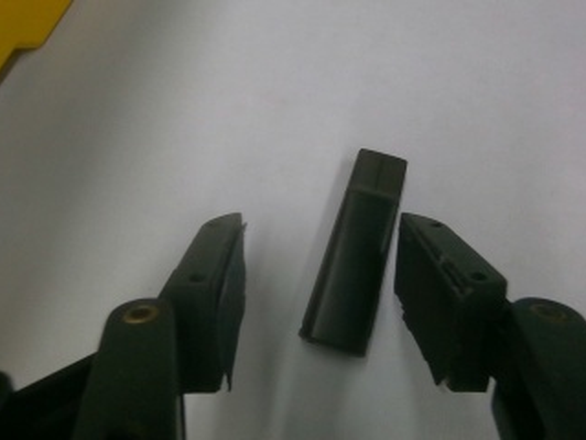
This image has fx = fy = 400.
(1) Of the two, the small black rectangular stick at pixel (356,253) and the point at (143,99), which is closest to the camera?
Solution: The small black rectangular stick at pixel (356,253).
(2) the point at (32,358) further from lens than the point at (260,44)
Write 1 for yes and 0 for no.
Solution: 0
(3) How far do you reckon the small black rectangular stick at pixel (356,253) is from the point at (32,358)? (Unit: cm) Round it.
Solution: 10 cm.
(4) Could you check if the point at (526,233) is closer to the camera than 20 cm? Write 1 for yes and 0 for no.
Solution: 1
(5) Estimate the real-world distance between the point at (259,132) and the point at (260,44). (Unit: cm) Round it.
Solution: 4 cm.
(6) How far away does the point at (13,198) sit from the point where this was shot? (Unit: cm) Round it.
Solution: 13 cm.
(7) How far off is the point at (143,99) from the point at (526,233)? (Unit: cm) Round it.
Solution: 14 cm.
